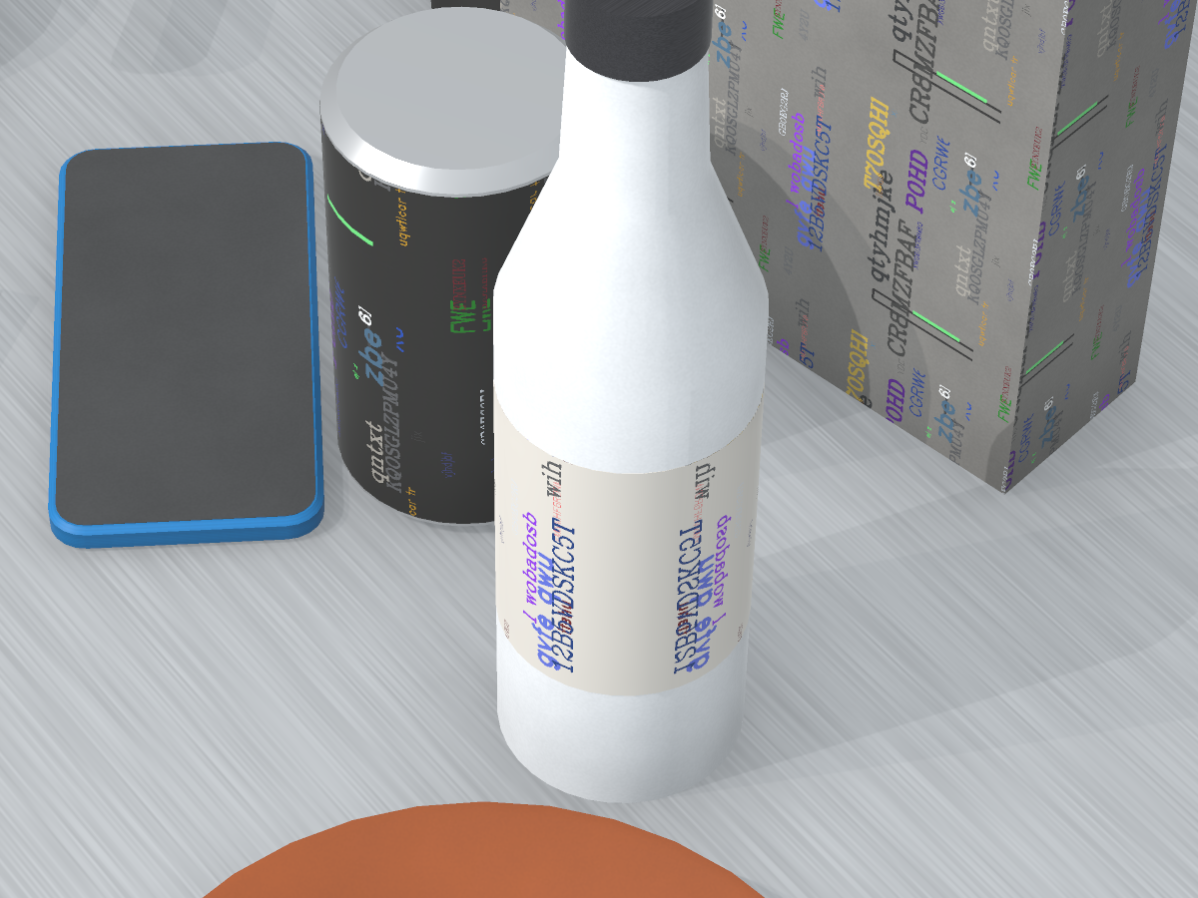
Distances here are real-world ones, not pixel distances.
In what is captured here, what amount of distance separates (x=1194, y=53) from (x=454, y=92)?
287 millimetres

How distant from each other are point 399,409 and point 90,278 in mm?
123

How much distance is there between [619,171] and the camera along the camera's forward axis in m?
0.79

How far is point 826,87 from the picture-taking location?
0.95 meters

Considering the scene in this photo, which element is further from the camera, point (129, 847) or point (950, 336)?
point (950, 336)

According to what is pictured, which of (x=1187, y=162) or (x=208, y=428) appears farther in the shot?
(x=1187, y=162)

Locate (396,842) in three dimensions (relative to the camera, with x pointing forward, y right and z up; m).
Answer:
(0.885, -0.046, -0.090)

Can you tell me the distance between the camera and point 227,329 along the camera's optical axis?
1.01m

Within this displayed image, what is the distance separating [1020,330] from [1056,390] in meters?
0.04

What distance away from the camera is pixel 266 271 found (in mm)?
1030

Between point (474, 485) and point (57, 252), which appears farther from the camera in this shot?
point (57, 252)

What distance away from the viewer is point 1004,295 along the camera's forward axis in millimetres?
943

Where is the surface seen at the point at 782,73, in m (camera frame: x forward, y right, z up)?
(0.957, 0.045, 0.093)

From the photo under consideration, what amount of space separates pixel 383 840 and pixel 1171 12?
0.27m

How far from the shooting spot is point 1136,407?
1011 millimetres

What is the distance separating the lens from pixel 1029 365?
958 millimetres

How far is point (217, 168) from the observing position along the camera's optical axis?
105.8 cm
